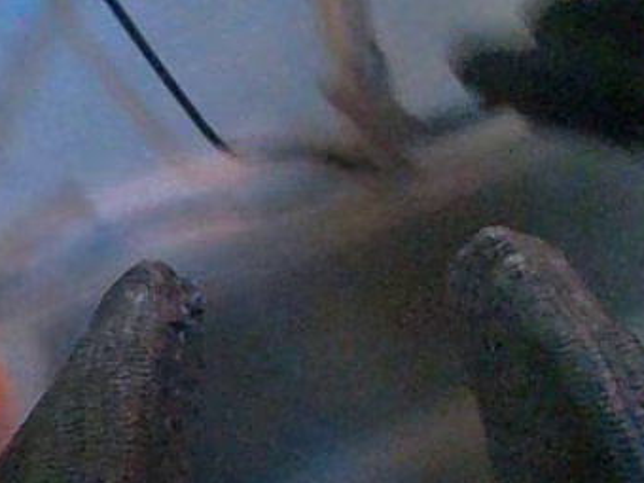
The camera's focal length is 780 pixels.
> In three-dimensional space, how far apart are pixel (207,197) and pixel (478,328), in inches?
About 17.1 inches apart.
> How far is pixel (389,213) away from pixel (65,224), in inches?
Around 8.3 inches, point to point.
> Depth reading at pixel (207,197), in inches?
Close to 20.3 inches.
> Depth reading at pixel (14,214), in inches?
The camera is 18.6 inches from pixel (14,214).
